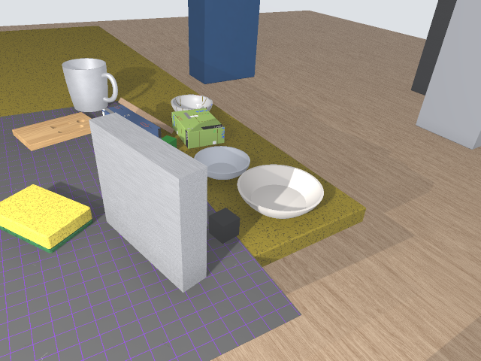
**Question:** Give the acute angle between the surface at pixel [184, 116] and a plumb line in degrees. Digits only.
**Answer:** 90

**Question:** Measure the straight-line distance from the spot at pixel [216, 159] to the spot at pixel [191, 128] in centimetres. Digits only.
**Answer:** 9

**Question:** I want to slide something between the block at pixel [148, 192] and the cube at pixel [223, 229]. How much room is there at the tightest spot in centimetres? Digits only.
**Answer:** 5

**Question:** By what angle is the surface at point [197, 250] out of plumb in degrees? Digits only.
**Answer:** 0

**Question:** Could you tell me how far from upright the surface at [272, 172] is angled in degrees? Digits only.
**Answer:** 36

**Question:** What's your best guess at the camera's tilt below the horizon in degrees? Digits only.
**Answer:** 33

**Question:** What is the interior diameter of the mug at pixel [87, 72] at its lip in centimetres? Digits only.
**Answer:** 8

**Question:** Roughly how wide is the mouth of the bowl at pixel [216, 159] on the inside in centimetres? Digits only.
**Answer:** 8

